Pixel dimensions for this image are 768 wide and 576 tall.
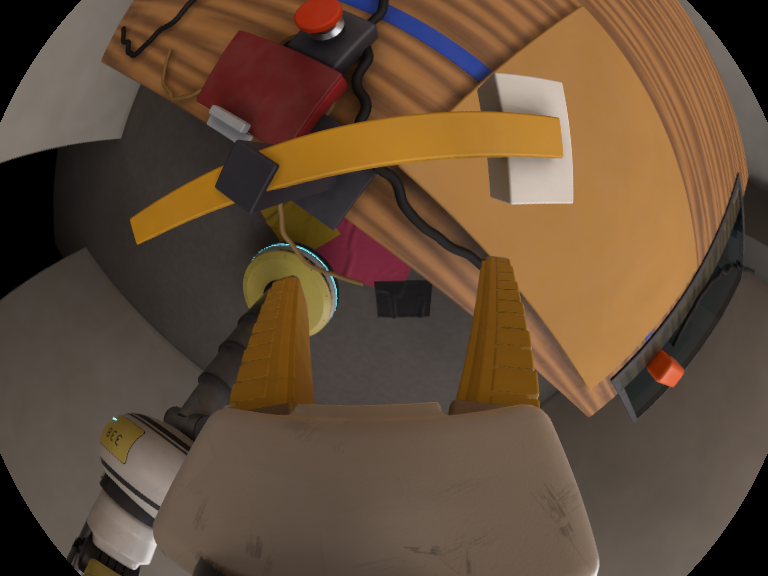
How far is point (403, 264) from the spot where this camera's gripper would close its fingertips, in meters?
1.081

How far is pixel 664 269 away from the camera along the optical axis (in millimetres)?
347

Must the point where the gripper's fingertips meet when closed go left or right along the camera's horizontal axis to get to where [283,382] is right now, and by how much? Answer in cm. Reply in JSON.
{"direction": "left", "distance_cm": 3.8}

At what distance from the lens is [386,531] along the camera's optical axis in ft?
0.083

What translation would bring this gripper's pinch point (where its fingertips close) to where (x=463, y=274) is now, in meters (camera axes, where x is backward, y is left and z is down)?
(-0.249, -0.132, -0.021)

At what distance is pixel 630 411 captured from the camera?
61.6 cm

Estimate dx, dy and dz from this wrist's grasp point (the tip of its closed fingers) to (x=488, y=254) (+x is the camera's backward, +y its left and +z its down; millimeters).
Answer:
(-210, -164, -51)

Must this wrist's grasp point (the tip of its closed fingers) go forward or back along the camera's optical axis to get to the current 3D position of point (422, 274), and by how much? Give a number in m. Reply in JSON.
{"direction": "forward", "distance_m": 0.255}

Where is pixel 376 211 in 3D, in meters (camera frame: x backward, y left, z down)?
(-0.381, 0.012, -0.119)

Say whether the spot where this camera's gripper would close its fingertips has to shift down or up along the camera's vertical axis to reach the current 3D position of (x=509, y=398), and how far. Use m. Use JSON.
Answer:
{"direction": "down", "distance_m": 0.032}

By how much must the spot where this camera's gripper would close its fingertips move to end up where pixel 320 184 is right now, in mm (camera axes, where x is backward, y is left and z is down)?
(-105, 79, -119)

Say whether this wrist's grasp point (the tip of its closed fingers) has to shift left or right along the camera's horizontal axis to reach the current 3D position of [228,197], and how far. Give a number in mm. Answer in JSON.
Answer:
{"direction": "left", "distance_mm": 114}

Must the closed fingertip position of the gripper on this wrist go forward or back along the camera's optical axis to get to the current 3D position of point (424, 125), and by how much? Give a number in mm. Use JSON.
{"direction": "back", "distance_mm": 41}

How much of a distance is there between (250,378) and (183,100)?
0.573 m

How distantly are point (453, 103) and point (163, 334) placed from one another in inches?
101.96

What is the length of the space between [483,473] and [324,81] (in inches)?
15.11

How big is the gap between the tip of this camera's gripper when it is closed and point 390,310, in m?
1.191

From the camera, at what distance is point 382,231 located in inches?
15.52

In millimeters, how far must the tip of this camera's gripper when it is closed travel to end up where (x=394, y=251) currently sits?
247

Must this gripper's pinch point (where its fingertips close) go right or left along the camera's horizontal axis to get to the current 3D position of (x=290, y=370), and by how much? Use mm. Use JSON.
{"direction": "left", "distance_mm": 37}
